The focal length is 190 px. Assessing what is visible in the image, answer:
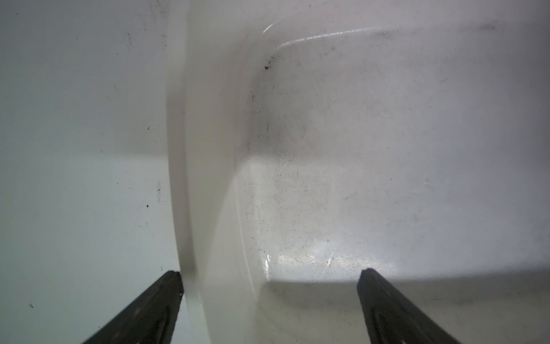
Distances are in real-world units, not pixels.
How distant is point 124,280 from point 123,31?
0.205 metres

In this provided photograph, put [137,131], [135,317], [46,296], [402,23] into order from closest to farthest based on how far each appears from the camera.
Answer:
[135,317]
[402,23]
[137,131]
[46,296]

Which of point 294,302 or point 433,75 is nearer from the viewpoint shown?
point 433,75

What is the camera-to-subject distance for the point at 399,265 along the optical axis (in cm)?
17.2

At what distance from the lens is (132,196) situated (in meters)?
0.171

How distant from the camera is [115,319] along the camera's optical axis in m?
0.065

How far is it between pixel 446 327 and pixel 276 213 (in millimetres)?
179

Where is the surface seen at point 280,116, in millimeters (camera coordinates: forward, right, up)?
(159, 6, 41)

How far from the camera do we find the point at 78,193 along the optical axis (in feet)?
0.559

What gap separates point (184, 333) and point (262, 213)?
139 mm

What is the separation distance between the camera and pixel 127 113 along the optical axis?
162mm

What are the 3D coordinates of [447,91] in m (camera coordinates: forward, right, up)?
(0.146, 0.134, 0.056)

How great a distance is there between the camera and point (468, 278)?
6.64 inches

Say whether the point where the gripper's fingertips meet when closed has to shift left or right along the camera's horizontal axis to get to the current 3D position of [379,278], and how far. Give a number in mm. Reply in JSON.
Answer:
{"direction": "right", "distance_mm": 46}

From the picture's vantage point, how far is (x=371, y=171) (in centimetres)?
16.1

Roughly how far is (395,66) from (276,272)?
190mm

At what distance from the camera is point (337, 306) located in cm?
18.4

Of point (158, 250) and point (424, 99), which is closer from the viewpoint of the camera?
point (424, 99)

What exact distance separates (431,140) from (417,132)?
13 millimetres

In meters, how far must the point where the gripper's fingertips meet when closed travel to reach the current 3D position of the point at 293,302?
0.116

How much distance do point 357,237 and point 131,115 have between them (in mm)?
218

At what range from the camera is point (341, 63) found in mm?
151

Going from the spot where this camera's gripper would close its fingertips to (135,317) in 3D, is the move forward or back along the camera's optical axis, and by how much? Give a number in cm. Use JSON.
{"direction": "back", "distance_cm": 3.0}

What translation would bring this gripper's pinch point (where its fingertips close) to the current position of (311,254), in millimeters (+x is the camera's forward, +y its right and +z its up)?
(81, 36, -22)

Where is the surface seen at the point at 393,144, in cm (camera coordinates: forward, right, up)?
(15.6, 9.8, 2.0)

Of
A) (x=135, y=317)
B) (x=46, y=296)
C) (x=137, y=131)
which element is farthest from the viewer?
(x=46, y=296)
